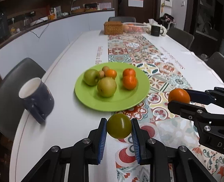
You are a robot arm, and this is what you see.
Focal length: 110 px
closest to lens, the patterned runner seen at (163, 74) or the wicker box seen at (113, 27)	patterned runner
range to the orange seen at (179, 96) (centimeters)	12.3
depth reading for the black mug seen at (155, 30) (centimeters)	75.8
the small green fruit seen at (119, 128) range from camera (centimeters)	10.2
the green plate seen at (89, 97) depth estimate (centimeters)	27.0
the white basket seen at (135, 27) range from camera (centimeters)	78.5
the spot at pixel (56, 127) depth value (centimeters)	22.6
depth at the spot at pixel (140, 77) (centimeters)	32.1
